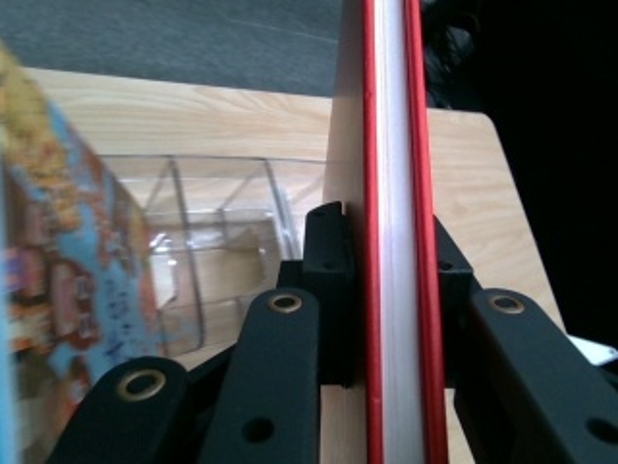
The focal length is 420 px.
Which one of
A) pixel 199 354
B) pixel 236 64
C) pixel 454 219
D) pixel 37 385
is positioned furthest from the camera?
pixel 236 64

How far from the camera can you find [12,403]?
0.13 m

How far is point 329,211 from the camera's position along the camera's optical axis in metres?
0.12

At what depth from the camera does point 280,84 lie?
1.46m

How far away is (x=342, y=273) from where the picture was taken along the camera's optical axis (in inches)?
3.17

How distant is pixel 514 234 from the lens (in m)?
0.74

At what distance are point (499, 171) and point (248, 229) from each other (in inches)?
21.09

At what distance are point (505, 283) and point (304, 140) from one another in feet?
1.36

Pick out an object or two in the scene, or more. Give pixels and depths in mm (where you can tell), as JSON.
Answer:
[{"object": "clear plastic rack", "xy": [207, 240]}, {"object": "blue book", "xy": [4, 252], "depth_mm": 144}]

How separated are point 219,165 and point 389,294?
0.968 ft

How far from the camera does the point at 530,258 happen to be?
2.438 ft

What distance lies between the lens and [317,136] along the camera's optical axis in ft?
1.86

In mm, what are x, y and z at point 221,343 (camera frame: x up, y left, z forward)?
(-111, 87, 421)

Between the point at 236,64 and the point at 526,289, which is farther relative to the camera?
the point at 236,64

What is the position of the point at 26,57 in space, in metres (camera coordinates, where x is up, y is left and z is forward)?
(0.440, 0.709, 1.074)

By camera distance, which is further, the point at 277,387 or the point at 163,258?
the point at 163,258

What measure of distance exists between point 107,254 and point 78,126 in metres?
0.22

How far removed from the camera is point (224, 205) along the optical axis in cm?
44.7
